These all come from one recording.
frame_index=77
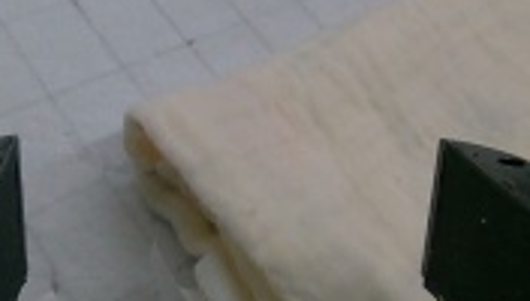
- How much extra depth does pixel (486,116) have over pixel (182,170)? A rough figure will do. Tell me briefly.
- Roughly 0.04 m.
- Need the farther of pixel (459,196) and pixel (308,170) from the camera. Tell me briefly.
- Pixel (308,170), by depth.
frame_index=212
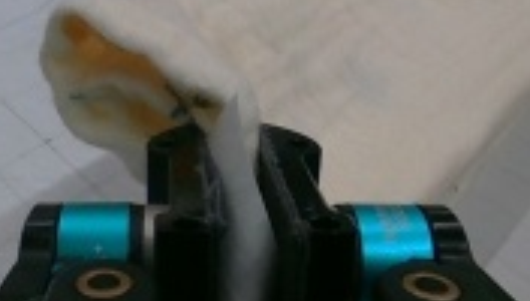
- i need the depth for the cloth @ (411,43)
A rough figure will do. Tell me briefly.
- Approximately 0.20 m.
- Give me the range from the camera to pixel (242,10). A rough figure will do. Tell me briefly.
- Depth: 0.18 m.
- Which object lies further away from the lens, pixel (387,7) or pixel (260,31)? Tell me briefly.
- Pixel (387,7) is more distant.
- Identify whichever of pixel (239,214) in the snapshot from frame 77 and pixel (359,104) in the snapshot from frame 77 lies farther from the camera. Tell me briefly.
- Pixel (359,104) in the snapshot from frame 77 is further away.
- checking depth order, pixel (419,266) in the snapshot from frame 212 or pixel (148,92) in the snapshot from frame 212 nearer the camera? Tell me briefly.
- Pixel (419,266) in the snapshot from frame 212 is in front.
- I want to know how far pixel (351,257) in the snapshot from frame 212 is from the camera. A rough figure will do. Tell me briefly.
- Depth: 0.08 m.
